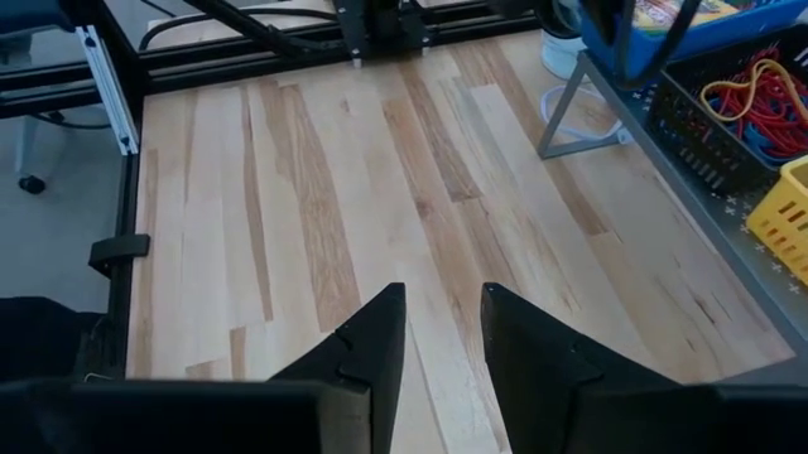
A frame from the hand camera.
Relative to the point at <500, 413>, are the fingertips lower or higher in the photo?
Higher
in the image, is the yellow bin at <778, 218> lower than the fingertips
No
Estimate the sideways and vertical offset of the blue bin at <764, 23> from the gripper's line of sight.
Right by 28.0 cm, then up by 9.7 cm
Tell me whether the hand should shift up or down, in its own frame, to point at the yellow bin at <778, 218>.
Down
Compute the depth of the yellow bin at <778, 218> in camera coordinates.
26.8 cm
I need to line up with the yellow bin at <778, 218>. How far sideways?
Right by 23.5 cm
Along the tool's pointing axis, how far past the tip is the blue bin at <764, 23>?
27.2 cm
